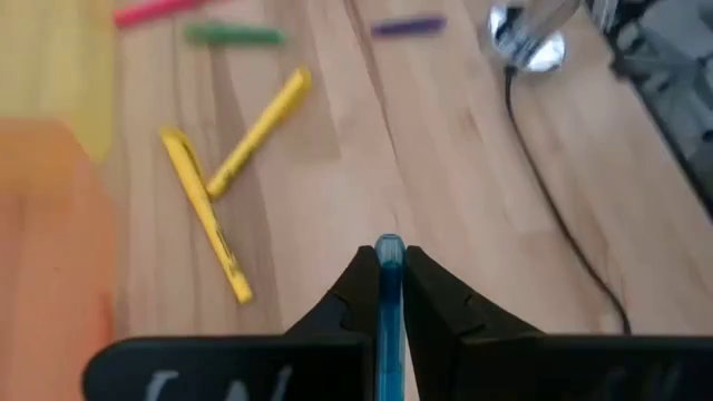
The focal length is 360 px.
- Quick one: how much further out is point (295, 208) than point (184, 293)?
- 4.1 cm
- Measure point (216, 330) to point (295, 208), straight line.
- 9.6 cm
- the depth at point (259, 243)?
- 24.9 cm
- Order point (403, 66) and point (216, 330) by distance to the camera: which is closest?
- Point (216, 330)
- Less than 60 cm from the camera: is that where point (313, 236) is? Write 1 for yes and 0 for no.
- 1
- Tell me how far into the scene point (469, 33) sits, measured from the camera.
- 39.6 cm
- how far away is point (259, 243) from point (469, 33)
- 32.3 cm
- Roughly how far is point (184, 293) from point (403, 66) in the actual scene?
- 27.5 cm
